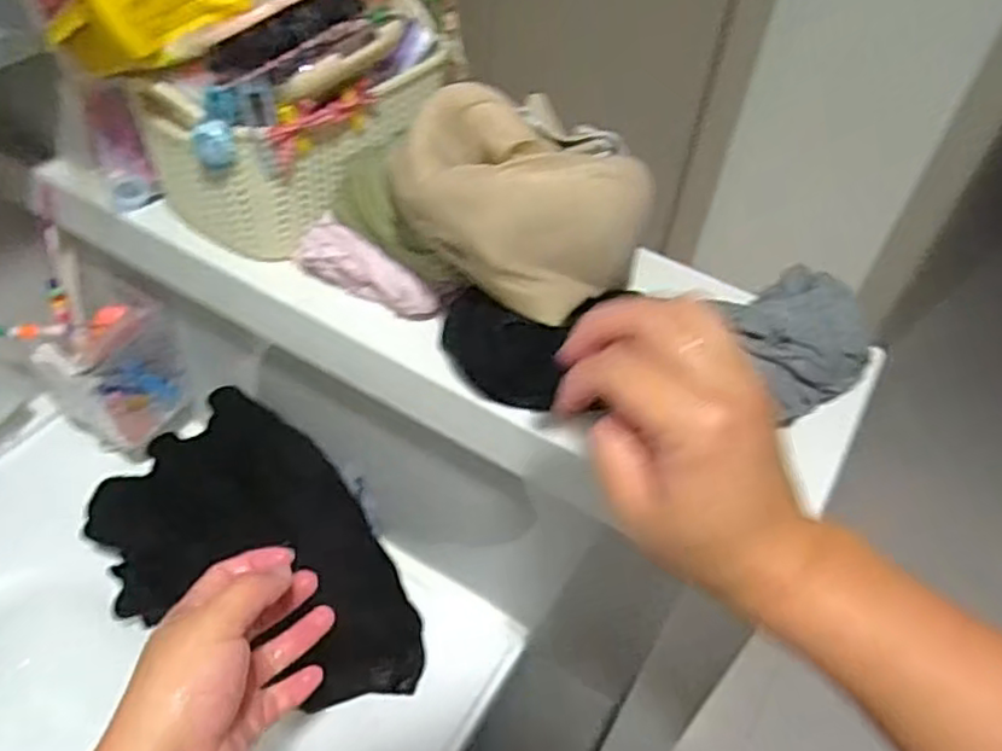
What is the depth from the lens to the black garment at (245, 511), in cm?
57.6
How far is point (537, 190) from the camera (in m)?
0.354
